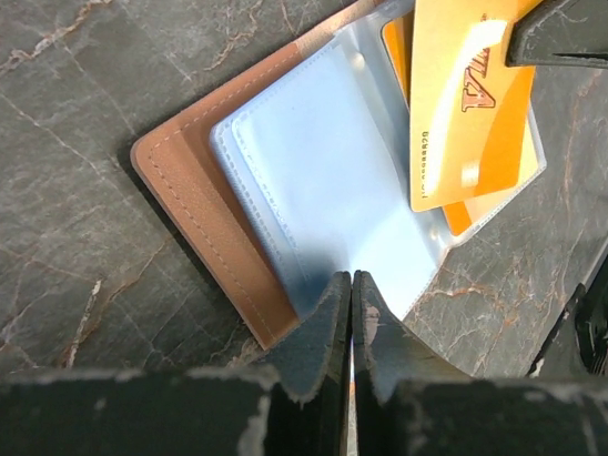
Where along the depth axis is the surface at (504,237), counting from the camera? It's 236 millimeters away.
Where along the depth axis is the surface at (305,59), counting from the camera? It's 145 millimeters away.
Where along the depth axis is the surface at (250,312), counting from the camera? It's 134 millimeters away.
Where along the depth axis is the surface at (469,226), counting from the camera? It's 189 millimeters away.
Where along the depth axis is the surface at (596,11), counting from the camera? It's 154 millimeters away.
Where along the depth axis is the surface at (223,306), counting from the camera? It's 132 millimeters away.
